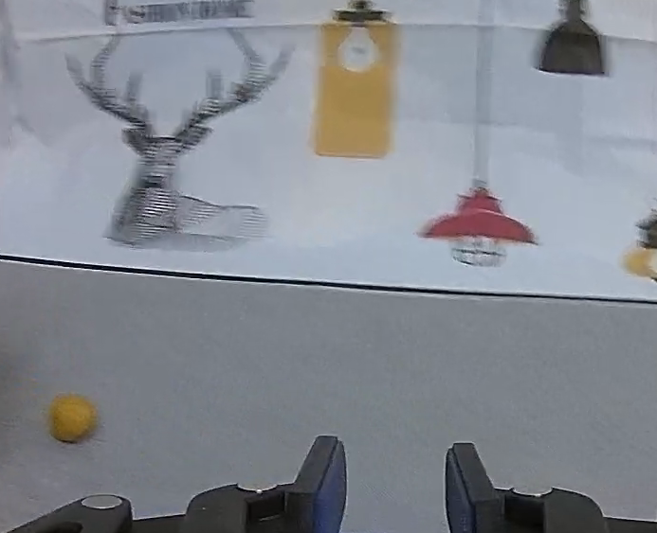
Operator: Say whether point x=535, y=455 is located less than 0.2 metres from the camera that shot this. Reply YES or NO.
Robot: NO.
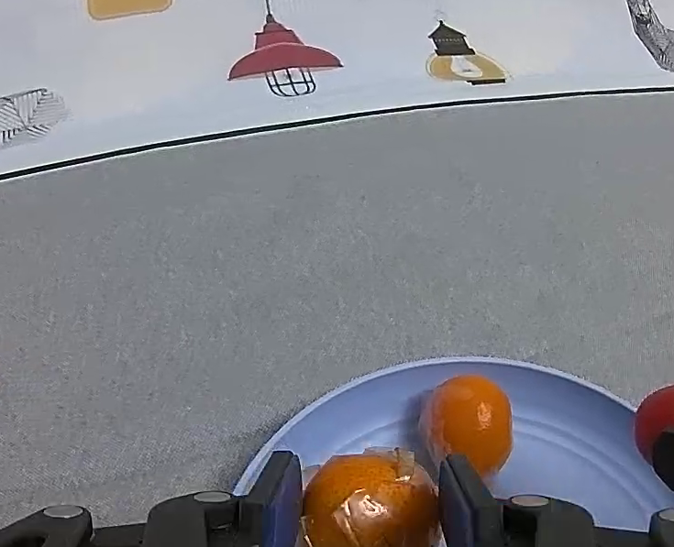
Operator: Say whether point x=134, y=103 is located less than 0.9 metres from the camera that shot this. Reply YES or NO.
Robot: YES.
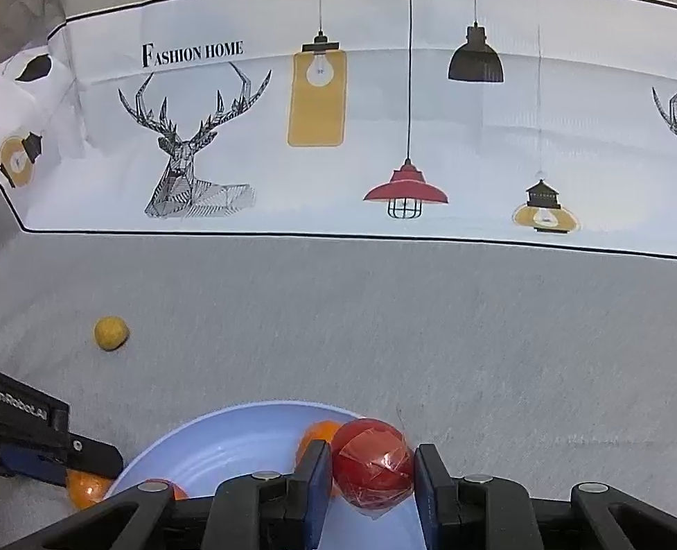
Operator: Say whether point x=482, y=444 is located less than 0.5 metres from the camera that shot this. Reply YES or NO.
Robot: YES.
